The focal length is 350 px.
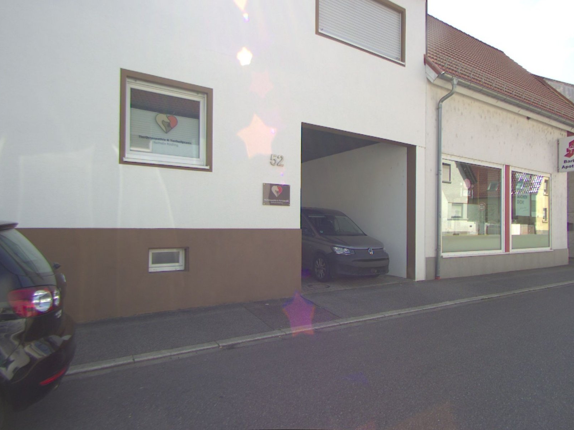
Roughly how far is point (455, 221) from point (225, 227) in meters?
7.56

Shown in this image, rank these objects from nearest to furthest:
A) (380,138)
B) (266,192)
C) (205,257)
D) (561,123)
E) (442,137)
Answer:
(205,257)
(266,192)
(380,138)
(442,137)
(561,123)

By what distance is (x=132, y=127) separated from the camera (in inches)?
225

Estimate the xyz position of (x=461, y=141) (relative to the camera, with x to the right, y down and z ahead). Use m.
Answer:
(5.05, -2.07, 10.19)

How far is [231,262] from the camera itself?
248 inches

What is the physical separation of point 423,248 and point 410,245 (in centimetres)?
40

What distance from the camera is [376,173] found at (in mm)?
10244

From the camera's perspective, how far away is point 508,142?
38.2 feet

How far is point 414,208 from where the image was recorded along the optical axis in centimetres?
911

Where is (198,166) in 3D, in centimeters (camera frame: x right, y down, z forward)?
(-151, -80, 605)

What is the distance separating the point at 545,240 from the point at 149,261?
13910mm

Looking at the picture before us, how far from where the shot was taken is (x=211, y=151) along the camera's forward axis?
6.16 meters

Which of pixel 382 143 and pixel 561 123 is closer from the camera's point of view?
pixel 382 143

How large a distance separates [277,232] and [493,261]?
314 inches

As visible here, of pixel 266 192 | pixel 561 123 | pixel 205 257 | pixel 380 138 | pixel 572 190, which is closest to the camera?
pixel 205 257

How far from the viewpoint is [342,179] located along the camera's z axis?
11536 millimetres

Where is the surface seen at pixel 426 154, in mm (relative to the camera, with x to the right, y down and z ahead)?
(3701, -1546, 9338)

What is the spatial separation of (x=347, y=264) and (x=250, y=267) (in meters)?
2.56

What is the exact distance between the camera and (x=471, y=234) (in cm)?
1064

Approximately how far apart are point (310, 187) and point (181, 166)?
7.65 meters

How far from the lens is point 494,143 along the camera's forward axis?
36.6 feet

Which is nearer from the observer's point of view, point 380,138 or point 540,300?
point 540,300
